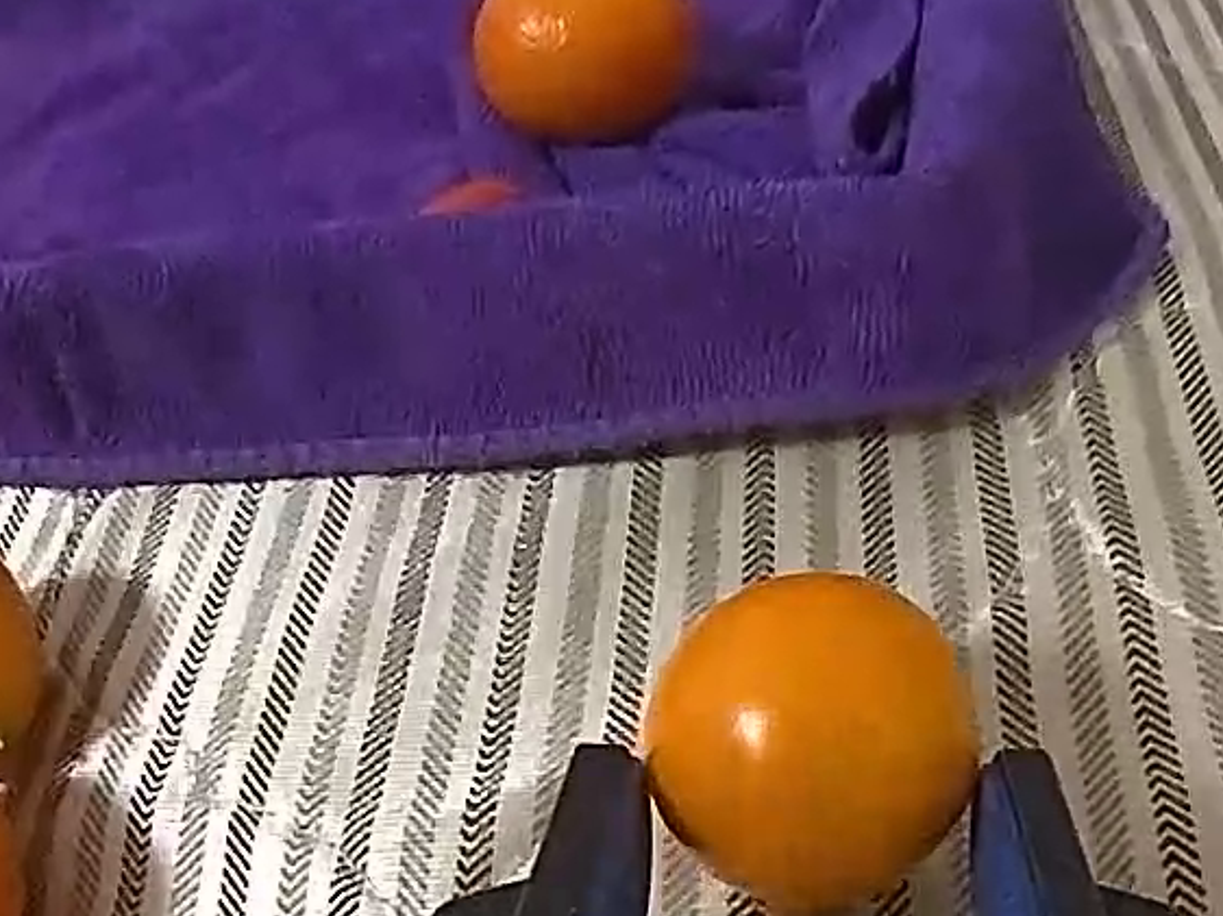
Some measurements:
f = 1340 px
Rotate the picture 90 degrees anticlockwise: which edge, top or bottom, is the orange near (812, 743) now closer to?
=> Top
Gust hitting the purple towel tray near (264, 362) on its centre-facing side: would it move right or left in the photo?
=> Left
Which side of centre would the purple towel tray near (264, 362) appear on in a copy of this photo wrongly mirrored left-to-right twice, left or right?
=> Left
